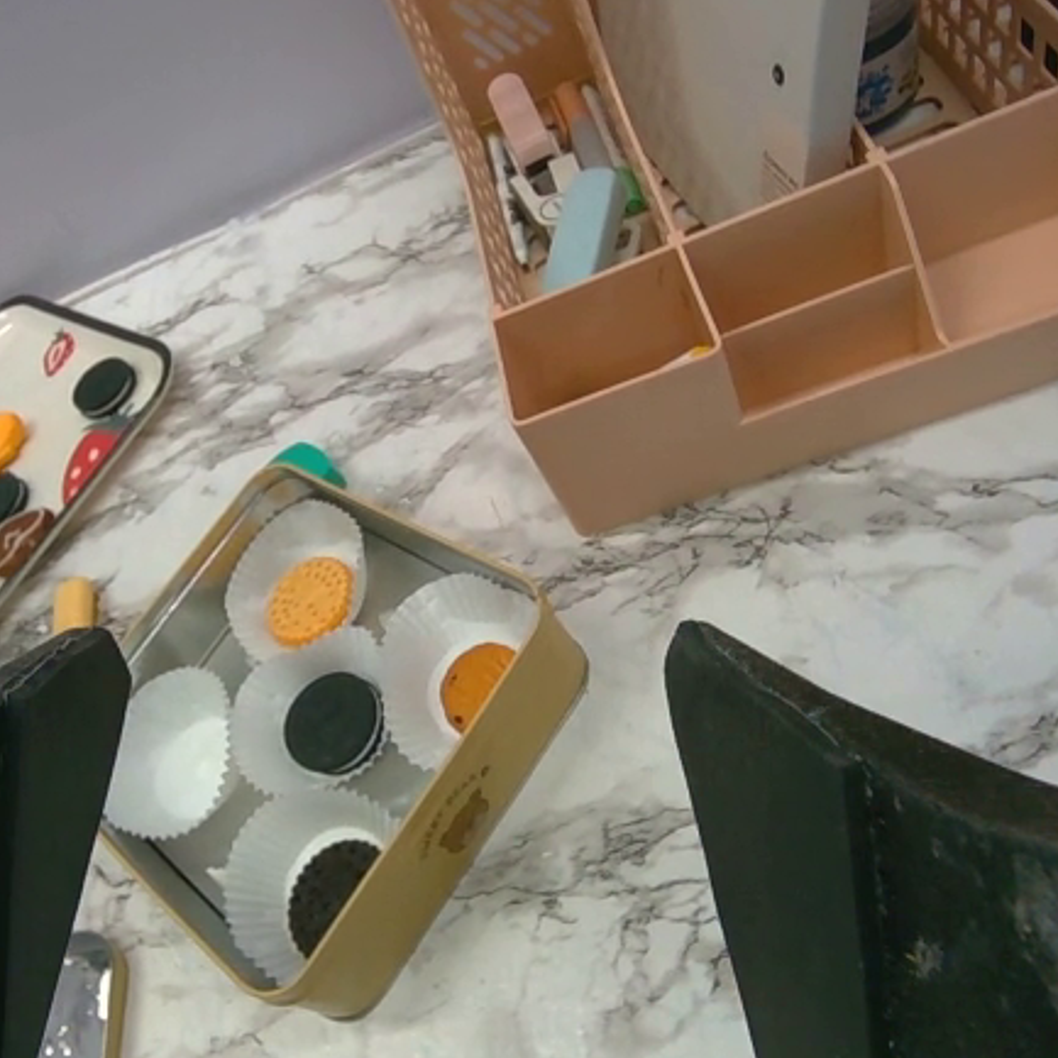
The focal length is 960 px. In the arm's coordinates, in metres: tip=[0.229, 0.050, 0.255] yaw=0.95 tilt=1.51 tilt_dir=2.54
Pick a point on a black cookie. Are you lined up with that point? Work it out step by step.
Black cookie: pixel (335, 871)
Where the gripper would land if it went straight down: (709, 961)
Offset right in the picture ≈ -0.141 m
Offset up in the picture ≈ 0.047 m
Picture right, in the arm's axes = (cos(yaw), sin(yaw)) = (cos(0.95), sin(0.95)) = (0.582, 0.813)
Picture up, in the arm's axes = (-sin(yaw), cos(yaw)) = (-0.813, 0.582)
Move = offset right × picture right + offset up × picture up = -0.141 × (0.582, 0.813) + 0.047 × (-0.813, 0.582) = (-0.120, -0.087) m
New position = tip + move = (0.229, 0.050) + (-0.120, -0.087) = (0.109, -0.037) m
Length of the move = √((-0.120)² + (-0.087)²) = 0.148 m
Lined up (within 0.02 m)? 0.148 ≥ 0.02, so no
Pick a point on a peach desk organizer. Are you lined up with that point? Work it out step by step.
Peach desk organizer: pixel (988, 260)
Where the gripper would land if it went straight down: (709, 961)
Offset right in the picture ≈ 0.169 m
Offset up in the picture ≈ 0.247 m
Picture right, in the arm's axes = (cos(yaw), sin(yaw)) = (cos(0.95), sin(0.95)) = (0.582, 0.813)
Picture up, in the arm's axes = (-sin(yaw), cos(yaw)) = (-0.813, 0.582)
Move = offset right × picture right + offset up × picture up = 0.169 × (0.582, 0.813) + 0.247 × (-0.813, 0.582) = (-0.102, 0.281) m
New position = tip + move = (0.229, 0.050) + (-0.102, 0.281) = (0.127, 0.331) m
Length of the move = √((-0.102)² + 0.281²) = 0.299 m
Lined up (within 0.02 m)? 0.299 ≥ 0.02, so no
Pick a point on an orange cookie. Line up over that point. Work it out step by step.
Orange cookie: pixel (309, 604)
Where the gripper would land if it went straight down: (709, 961)
Offset right in the picture ≈ -0.155 m
Offset up in the picture ≈ 0.172 m
Picture right, in the arm's axes = (cos(yaw), sin(yaw)) = (cos(0.95), sin(0.95)) = (0.582, 0.813)
Picture up, in the arm's axes = (-sin(yaw), cos(yaw)) = (-0.813, 0.582)
Move = offset right × picture right + offset up × picture up = -0.155 × (0.582, 0.813) + 0.172 × (-0.813, 0.582) = (-0.230, -0.026) m
New position = tip + move = (0.229, 0.050) + (-0.230, -0.026) = (-0.001, 0.024) m
Length of the move = √((-0.230)² + (-0.026)²) = 0.231 m
Lined up already (within 0.02 m)? 0.231 ≥ 0.02, so no
